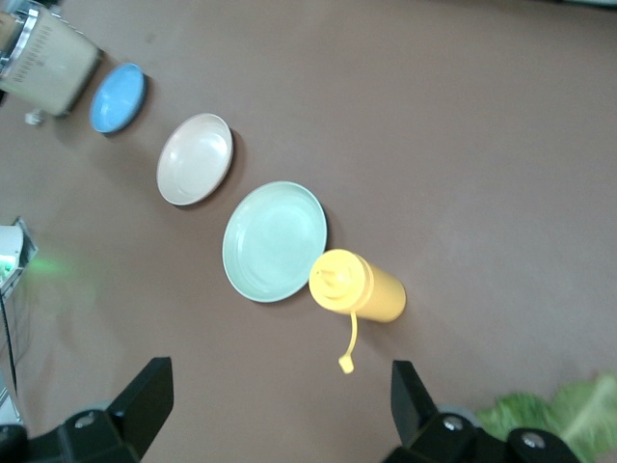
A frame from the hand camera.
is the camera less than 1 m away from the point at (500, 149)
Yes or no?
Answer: Yes
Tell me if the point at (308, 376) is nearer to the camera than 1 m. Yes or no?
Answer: Yes
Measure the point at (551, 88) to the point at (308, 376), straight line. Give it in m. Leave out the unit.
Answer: 0.509
